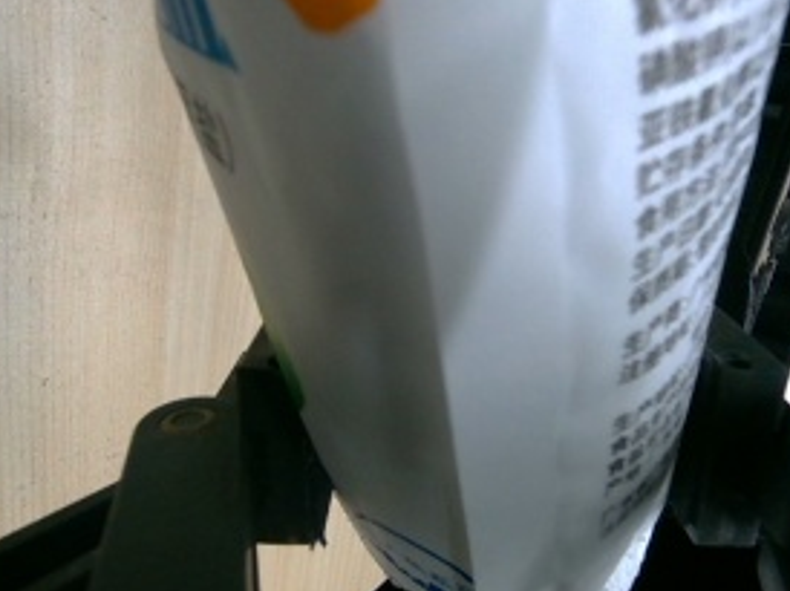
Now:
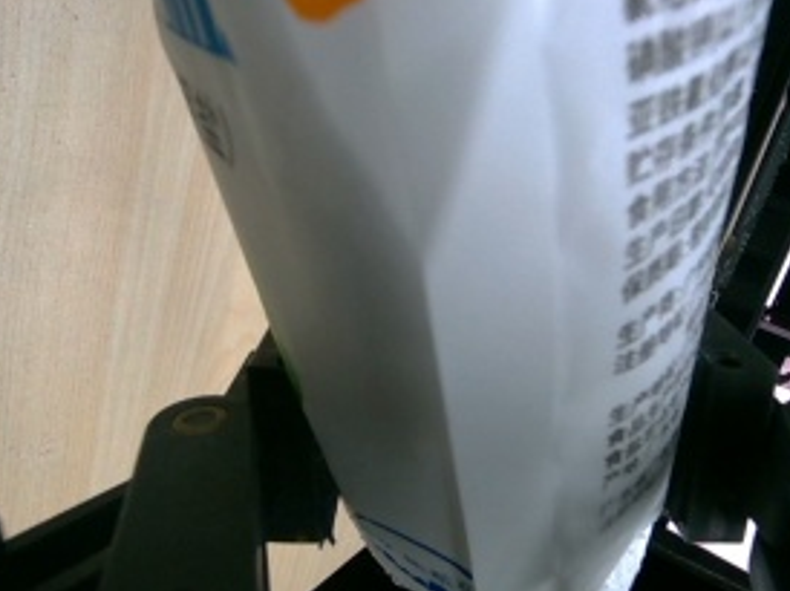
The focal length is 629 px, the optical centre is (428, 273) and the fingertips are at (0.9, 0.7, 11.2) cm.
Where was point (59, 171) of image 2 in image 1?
[100, 175]
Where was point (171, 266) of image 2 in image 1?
[218, 265]
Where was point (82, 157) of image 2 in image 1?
[122, 159]
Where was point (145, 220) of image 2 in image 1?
[189, 220]
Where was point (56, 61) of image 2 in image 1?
[88, 64]
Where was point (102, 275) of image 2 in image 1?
[151, 277]
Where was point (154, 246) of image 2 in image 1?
[199, 245]
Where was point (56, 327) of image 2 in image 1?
[111, 331]
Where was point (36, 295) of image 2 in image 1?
[89, 301]
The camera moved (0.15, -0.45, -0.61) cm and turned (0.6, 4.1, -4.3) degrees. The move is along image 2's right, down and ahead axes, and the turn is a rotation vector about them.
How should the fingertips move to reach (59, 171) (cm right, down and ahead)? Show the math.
In image 1: (100, 175)
Lens distortion: small
Without the rotation = (100, 175) rotated by (-0.6, -4.1, 4.3) degrees = (50, 151)
Parallax in y = 151 − 171 = -20 px
Pixels from centre = 151 − 273 = -122 px
Depth = (focal length × move down − pixels from centre × move ahead) ÷ parallax = (629 × (-0.45) − (-122) × (-0.61)) ÷ (-20) = (-283.05 − 74.42) ÷ (-20) = -357.47 ÷ (-20) = 17.9 cm
Right of the camera = (x − centre x) × depth ÷ focal length = (59 − 428) × 17.9 ÷ 629 = -10.5 cm
Down from the camera = (y − centre y) × depth ÷ focal length = (171 − 273) × 17.9 ÷ 629 = -2.9 cm
Offset = (right, down, depth) − fingertips = (-10.5, -2.9, 17.9) − (0.9, 0.7, 11.2) = (-11.4, -3.6, 6.7) cm
Would the fingertips close on that exact spot? no
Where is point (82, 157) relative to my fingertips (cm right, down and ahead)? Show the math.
In image 1: (122, 159)
Lens distortion: small
Without the rotation = (122, 159) rotated by (-0.6, -4.1, 4.3) degrees = (75, 136)
Parallax in y = 136 − 157 = -21 px
Pixels from centre = 136 − 273 = -137 px
Depth = (focal length × move down − pixels from centre × move ahead) ÷ parallax = (629 × (-0.45) − (-137) × (-0.61)) ÷ (-21) = (-283.05 − 83.57) ÷ (-21) = -366.62 ÷ (-21) = 17.5 cm
Right of the camera = (x − centre x) × depth ÷ focal length = (82 − 428) × 17.5 ÷ 629 = -9.6 cm
Down from the camera = (y − centre y) × depth ÷ focal length = (157 − 273) × 17.5 ÷ 629 = -3.2 cm
Offset = (right, down, depth) − fingertips = (-9.6, -3.2, 17.5) − (0.9, 0.7, 11.2) = (-10.5, -3.9, 6.3) cm
Would the fingertips close on that exact spot? no
